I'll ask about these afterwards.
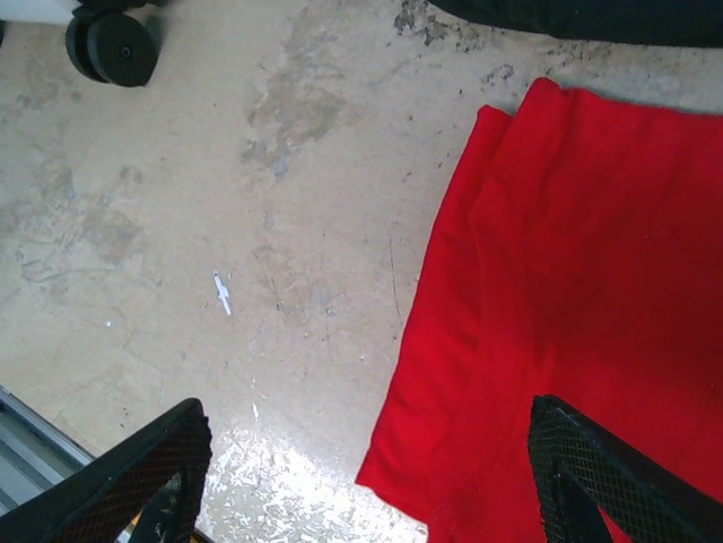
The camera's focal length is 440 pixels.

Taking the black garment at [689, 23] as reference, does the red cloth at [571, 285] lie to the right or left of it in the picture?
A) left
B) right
A
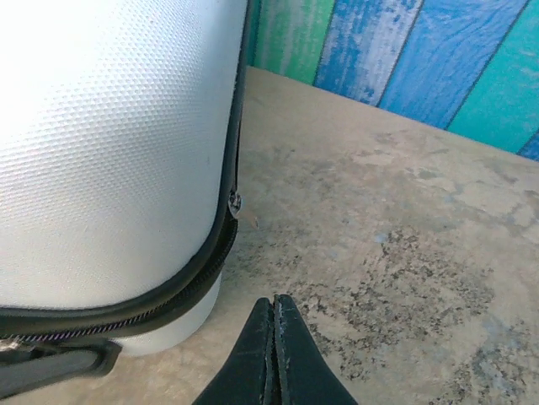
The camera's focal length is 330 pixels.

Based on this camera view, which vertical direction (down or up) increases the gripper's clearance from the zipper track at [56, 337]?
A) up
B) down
A
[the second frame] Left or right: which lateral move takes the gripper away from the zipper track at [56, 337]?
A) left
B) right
B
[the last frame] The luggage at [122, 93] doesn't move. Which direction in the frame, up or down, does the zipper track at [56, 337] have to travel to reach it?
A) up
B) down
A
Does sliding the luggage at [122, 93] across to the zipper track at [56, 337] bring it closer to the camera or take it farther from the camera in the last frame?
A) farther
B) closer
A
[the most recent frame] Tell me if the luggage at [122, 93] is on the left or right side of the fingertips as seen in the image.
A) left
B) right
A
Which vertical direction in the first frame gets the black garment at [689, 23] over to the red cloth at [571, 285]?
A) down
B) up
A
